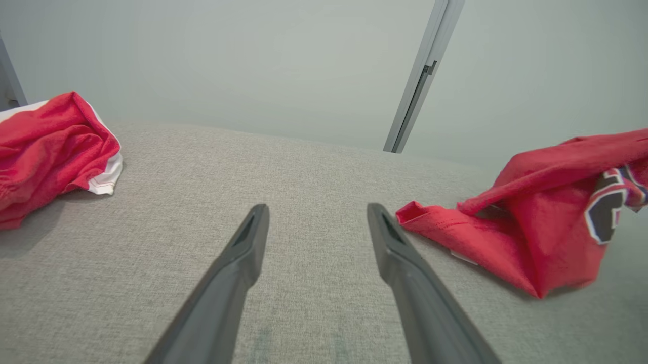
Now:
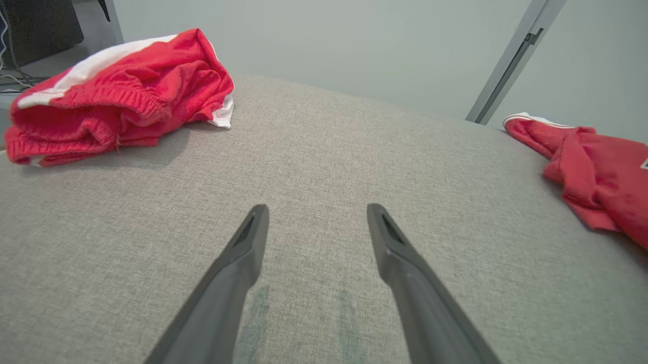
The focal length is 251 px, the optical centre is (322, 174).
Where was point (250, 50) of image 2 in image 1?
[166, 93]
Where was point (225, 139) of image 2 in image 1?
[105, 208]
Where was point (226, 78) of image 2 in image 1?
[108, 139]
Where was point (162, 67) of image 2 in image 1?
[24, 141]
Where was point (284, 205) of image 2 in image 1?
[159, 280]
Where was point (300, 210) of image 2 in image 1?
[177, 284]
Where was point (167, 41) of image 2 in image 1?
[34, 109]
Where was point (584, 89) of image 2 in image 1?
[480, 109]
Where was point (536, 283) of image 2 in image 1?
hidden
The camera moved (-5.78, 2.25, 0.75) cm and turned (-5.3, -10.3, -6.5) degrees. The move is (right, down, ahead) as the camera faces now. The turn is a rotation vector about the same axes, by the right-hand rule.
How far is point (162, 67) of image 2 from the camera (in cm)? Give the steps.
In image 1: (24, 141)
Lens distortion: too large to triangulate
Depth by eye ≈ 20.9 cm
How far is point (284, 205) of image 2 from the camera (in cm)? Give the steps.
In image 1: (159, 280)
Lens distortion: small
Corrected for the turn = (159, 280) rotated by (5.3, 10.3, 6.5) degrees = (212, 231)
Parallax in x = 212 - 284 = -72 px
Pixels from centre = 212 - 322 = -110 px
Depth = (focal length · move right - pixels from centre · move ahead) / parallax = (251 · (-5.78) - (-110) · 0.75) / (-72) = (-1450.78 - (-82.5)) / (-72) = -1368.28 / (-72) = 19.0 cm
